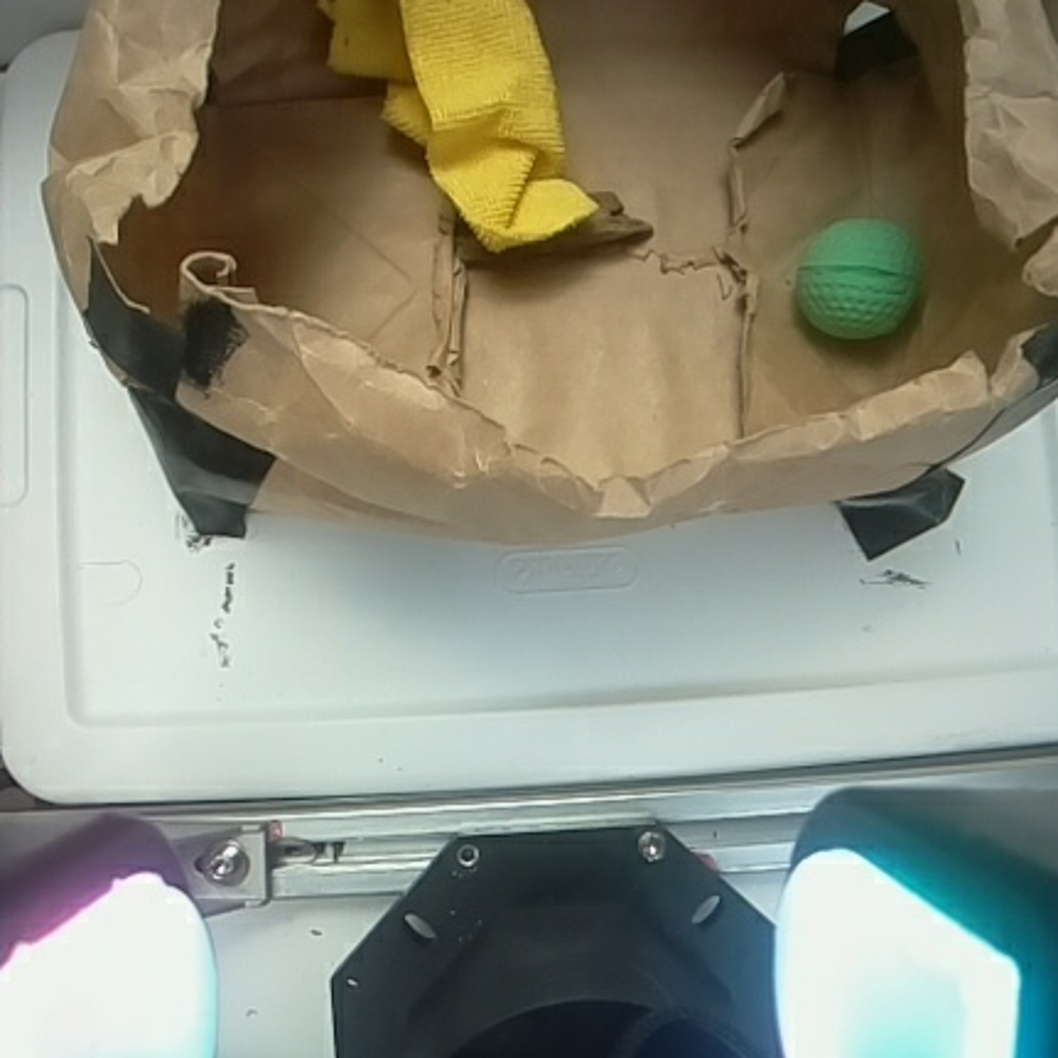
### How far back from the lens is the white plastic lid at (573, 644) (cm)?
28.3

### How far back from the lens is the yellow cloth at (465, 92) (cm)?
24.1

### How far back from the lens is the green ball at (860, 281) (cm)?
25.1

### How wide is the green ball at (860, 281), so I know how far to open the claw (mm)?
38

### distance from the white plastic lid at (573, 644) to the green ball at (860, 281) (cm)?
15.0

